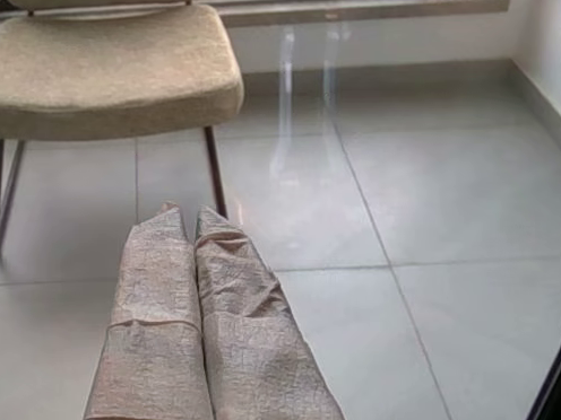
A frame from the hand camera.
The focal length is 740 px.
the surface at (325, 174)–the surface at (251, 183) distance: 17cm.
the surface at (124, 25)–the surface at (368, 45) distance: 68cm.
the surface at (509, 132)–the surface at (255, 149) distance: 61cm.
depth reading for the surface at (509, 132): 192cm.
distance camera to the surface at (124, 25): 162cm.
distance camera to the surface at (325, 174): 177cm.
